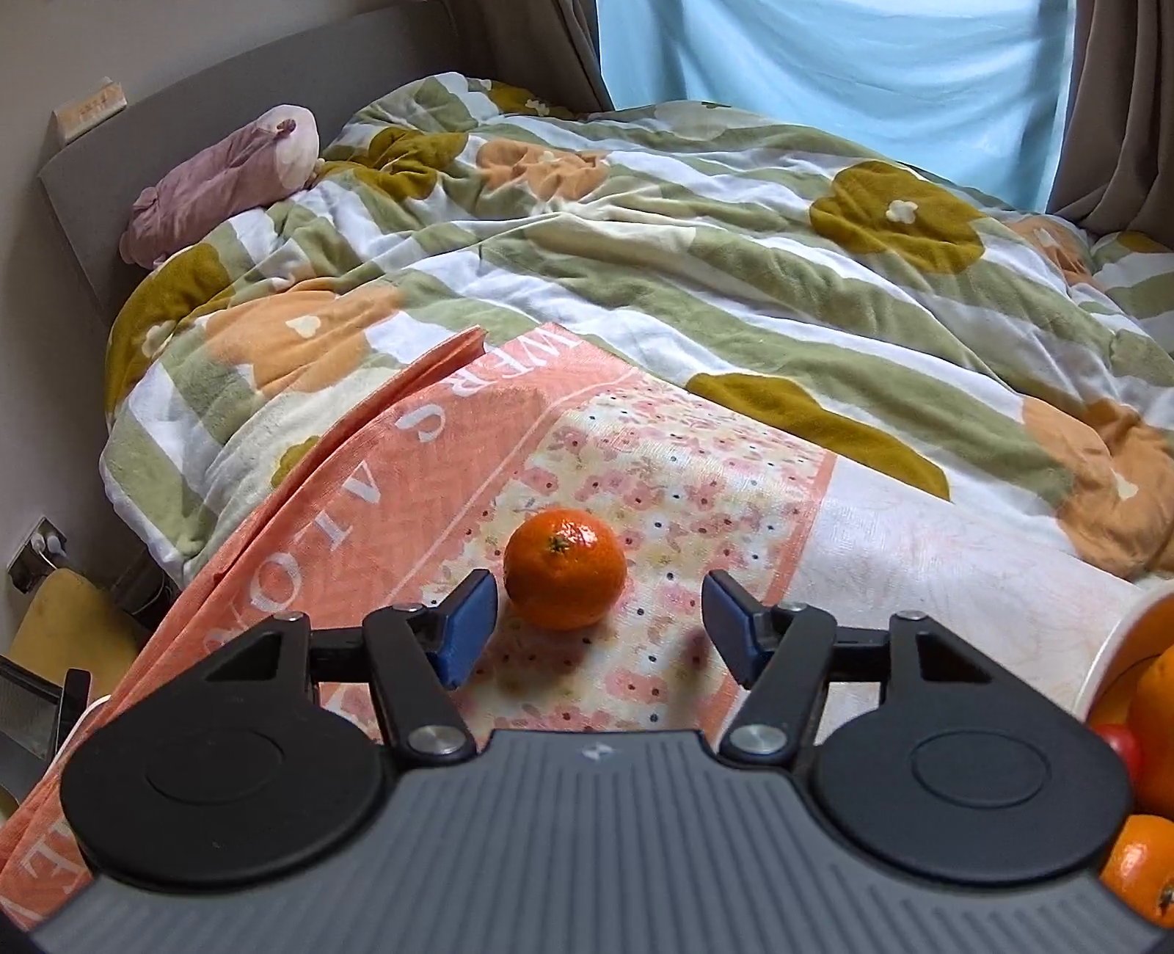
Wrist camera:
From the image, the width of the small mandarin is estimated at 1.4 inches.
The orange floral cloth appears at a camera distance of 8.0 inches.
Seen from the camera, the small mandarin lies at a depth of 6.0 inches.
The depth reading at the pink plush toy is 26.8 inches.
